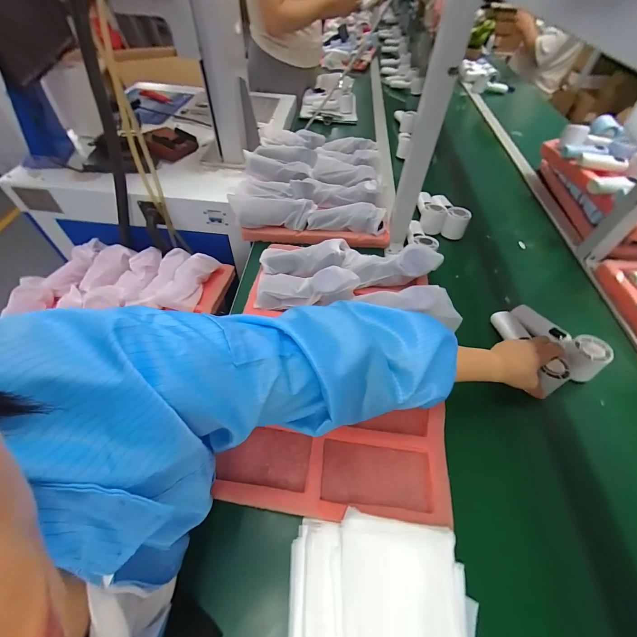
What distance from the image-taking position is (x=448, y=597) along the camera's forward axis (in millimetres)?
315

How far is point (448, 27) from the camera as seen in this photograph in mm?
388

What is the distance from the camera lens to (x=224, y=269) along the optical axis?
784 mm

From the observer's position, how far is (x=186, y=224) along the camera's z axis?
797 millimetres

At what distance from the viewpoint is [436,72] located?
46.1cm

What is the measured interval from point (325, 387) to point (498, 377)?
10.86 inches

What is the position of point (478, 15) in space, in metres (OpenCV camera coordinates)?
(0.813, -1.542, 1.528)

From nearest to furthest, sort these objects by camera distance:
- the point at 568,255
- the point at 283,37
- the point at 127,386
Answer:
the point at 127,386
the point at 568,255
the point at 283,37

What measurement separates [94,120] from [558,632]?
4.991ft

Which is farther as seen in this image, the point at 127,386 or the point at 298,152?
the point at 298,152

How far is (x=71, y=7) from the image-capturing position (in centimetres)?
49.5

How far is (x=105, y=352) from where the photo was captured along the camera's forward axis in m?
0.170

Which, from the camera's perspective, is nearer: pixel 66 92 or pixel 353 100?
pixel 66 92

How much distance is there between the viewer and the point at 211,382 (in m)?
0.216

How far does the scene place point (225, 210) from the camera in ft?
2.469

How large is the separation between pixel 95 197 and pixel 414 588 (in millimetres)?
981

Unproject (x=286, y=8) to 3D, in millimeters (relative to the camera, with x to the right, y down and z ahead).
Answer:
(-106, -1015, 983)

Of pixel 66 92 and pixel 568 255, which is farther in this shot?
pixel 66 92

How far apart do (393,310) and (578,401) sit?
16.24 inches

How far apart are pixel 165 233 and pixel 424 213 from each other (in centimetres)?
66.9

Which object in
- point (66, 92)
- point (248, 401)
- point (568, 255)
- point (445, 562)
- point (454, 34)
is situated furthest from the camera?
point (66, 92)

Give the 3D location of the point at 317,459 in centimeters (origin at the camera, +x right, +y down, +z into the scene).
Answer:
(-0.1, 18.8, 39.9)

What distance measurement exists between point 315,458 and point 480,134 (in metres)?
1.821
